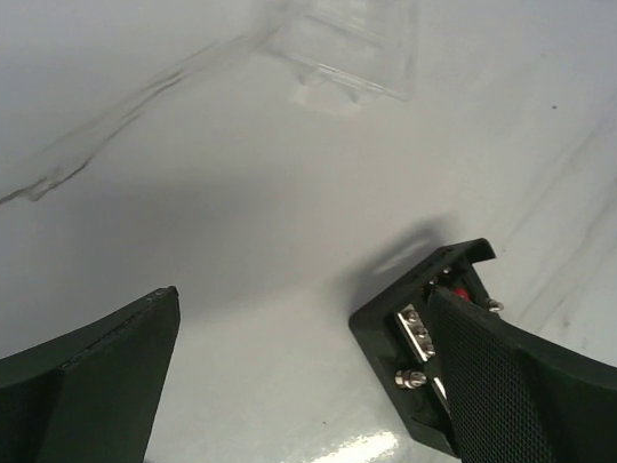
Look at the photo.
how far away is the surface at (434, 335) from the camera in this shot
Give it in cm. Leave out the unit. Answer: 14.2
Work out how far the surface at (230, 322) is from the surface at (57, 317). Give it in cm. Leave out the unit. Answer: 7.6
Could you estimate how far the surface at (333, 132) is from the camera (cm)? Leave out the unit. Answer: 26.1
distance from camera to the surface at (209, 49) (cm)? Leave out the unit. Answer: 23.8
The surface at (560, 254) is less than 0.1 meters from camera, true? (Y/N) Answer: N.
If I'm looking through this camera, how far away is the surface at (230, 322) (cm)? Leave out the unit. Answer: 21.8
